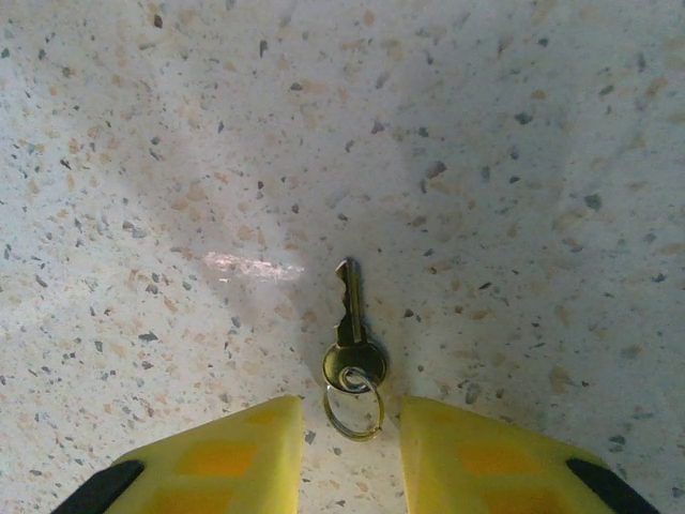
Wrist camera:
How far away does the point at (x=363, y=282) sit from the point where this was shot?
8.4 cm.
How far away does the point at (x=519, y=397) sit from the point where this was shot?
8.3 cm.
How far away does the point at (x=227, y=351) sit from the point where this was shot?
10.1 cm.
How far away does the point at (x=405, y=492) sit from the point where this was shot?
10.0 cm.
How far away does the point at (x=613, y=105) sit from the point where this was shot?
6.3 cm.
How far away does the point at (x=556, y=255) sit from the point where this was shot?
7.2 cm.
